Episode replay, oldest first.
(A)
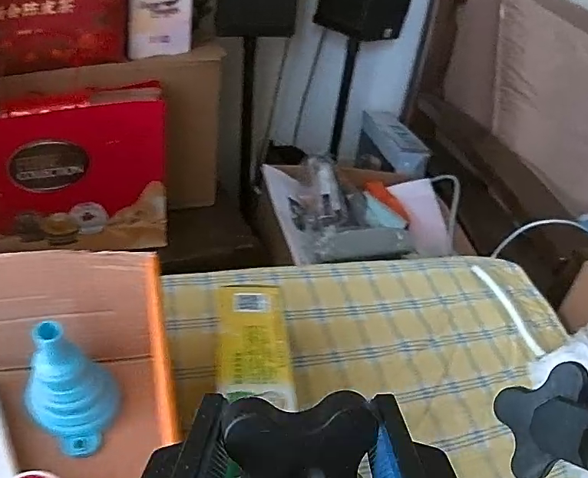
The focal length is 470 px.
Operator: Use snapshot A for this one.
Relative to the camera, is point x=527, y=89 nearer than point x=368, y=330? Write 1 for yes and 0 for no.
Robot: 0
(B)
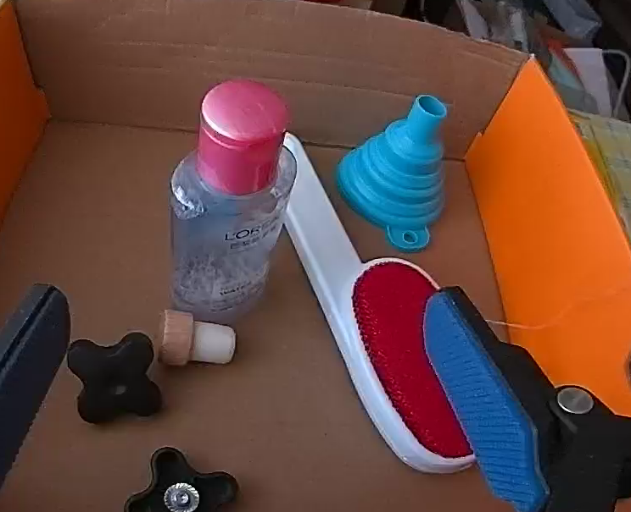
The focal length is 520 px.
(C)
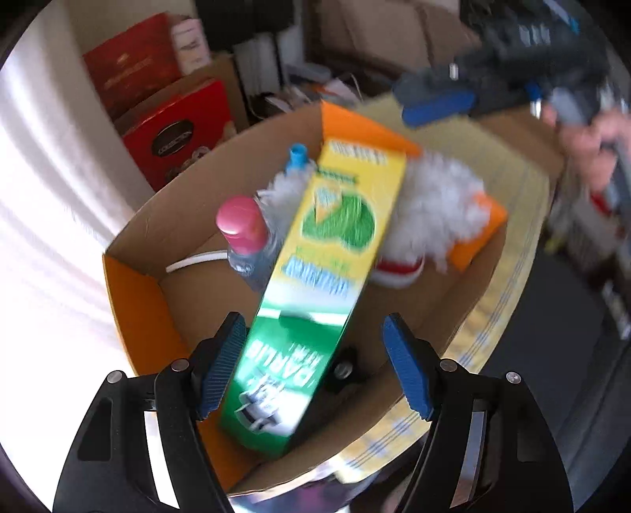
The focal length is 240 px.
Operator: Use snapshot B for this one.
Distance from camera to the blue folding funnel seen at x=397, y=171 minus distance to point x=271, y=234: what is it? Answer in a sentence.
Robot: Compared with point x=271, y=234, the blue folding funnel seen at x=397, y=171 is farther from the lens by 0.083 metres.
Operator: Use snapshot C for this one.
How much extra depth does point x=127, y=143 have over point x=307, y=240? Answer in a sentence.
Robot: Relative to the camera, point x=127, y=143 is deeper than point x=307, y=240 by 0.232 metres.
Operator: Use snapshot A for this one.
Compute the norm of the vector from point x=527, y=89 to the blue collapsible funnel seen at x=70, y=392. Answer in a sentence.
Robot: In the real scene, point x=527, y=89 and the blue collapsible funnel seen at x=70, y=392 are separated by 0.994 metres, point to point.
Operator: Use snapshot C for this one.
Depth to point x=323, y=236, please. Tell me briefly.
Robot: The distance from the camera to point x=323, y=236 is 0.156 metres.
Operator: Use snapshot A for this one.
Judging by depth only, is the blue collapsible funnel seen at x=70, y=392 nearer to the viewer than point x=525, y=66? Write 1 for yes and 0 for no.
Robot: 1
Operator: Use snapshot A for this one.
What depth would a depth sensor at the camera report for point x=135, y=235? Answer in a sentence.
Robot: Seen from the camera, point x=135, y=235 lies at a depth of 0.688 metres.
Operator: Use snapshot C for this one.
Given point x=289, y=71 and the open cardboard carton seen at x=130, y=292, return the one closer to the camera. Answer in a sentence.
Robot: For point x=289, y=71 versus the open cardboard carton seen at x=130, y=292, closer to the camera is the open cardboard carton seen at x=130, y=292.
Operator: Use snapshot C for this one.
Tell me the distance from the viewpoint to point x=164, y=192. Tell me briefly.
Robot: Point x=164, y=192 appears at a camera distance of 0.229 metres.
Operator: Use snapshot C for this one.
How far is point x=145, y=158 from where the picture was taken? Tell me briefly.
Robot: Point x=145, y=158 appears at a camera distance of 0.450 metres.
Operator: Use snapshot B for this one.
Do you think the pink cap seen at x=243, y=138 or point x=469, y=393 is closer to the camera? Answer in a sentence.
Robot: In the depth comparison of the pink cap seen at x=243, y=138 and point x=469, y=393, the closer one is point x=469, y=393.
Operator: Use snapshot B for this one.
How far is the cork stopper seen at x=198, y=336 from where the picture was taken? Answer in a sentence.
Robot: The cork stopper seen at x=198, y=336 has a depth from the camera of 0.221 metres.
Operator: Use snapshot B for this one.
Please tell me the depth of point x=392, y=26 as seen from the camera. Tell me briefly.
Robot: Point x=392, y=26 lies at roughly 0.267 metres from the camera.
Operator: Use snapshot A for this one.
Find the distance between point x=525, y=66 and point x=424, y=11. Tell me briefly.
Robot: The estimated distance from point x=424, y=11 to point x=525, y=66 is 0.308 metres.
